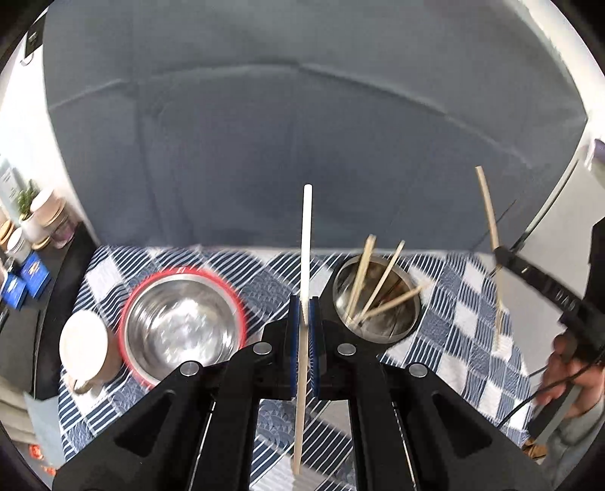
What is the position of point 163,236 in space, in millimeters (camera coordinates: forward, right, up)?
(368, -247, 18)

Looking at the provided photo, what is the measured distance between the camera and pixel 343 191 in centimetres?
34.3

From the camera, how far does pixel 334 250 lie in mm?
458

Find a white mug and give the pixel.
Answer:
(85,348)

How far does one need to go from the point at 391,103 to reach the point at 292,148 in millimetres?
142

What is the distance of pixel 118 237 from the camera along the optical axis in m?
0.351

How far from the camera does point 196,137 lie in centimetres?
24.5

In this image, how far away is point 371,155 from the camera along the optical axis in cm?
29.5

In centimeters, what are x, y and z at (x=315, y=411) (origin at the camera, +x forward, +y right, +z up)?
(26.6, 2.0, -23.1)

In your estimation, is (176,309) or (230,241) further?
(230,241)

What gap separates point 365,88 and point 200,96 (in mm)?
190

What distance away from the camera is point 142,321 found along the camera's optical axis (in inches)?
10.20

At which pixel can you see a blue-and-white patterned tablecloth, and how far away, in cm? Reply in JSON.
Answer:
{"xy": [469, 340], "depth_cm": 37.4}

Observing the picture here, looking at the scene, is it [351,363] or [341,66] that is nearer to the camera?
[351,363]

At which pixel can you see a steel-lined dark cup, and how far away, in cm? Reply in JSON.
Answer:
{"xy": [378, 302], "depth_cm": 26.7}

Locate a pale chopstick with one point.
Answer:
[305,242]

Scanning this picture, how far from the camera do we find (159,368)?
236mm

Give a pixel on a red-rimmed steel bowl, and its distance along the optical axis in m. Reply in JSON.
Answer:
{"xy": [182, 329], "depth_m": 0.293}

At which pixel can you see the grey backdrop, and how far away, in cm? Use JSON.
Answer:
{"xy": [303, 132], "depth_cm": 26.2}

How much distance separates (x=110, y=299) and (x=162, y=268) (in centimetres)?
11.9

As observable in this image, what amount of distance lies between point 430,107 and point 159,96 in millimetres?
341

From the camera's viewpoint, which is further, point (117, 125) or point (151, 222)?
point (151, 222)

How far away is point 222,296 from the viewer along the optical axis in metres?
0.299
